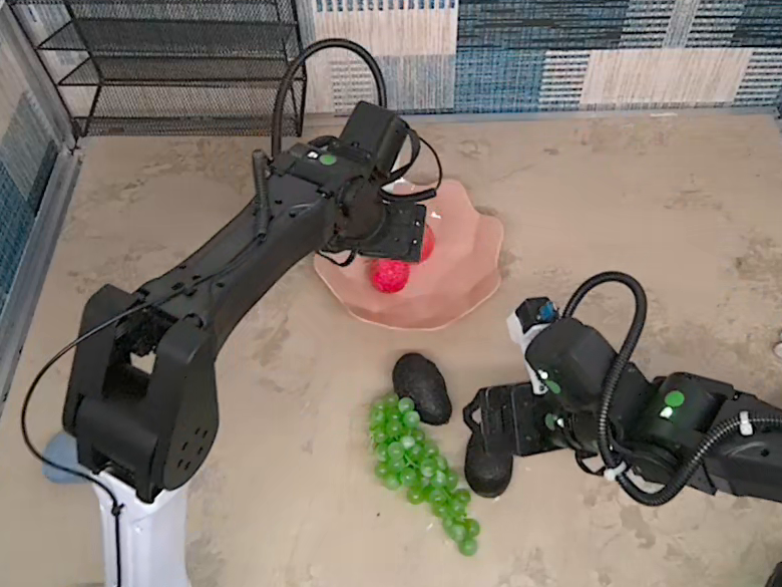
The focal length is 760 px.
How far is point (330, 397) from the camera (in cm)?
93.4
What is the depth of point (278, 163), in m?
0.667
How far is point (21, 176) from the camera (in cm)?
113.8
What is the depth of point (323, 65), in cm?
120.1
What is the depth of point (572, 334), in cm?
64.2
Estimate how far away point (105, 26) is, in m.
1.128
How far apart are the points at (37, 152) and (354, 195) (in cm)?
77.1
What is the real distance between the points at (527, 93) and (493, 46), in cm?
11.6
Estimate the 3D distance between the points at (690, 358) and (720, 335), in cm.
6.5
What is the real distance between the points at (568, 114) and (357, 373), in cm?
58.6
